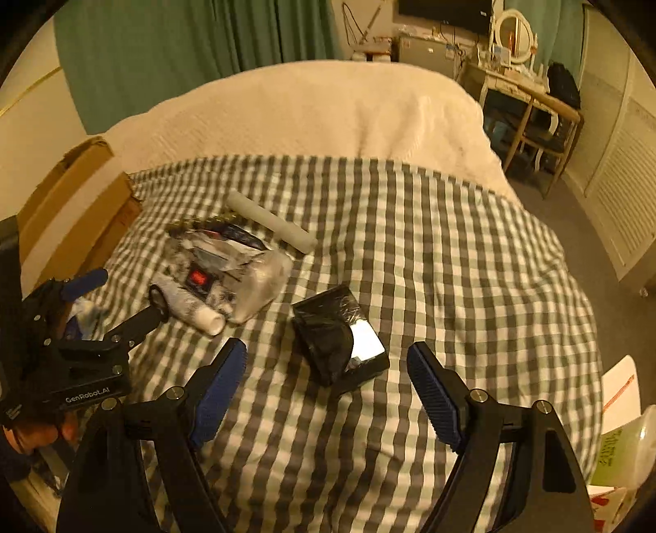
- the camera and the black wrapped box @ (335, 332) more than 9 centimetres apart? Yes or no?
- Yes
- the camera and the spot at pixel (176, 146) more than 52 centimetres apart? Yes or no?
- No
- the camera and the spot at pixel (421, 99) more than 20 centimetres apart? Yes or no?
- Yes
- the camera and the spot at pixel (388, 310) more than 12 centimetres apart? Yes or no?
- Yes
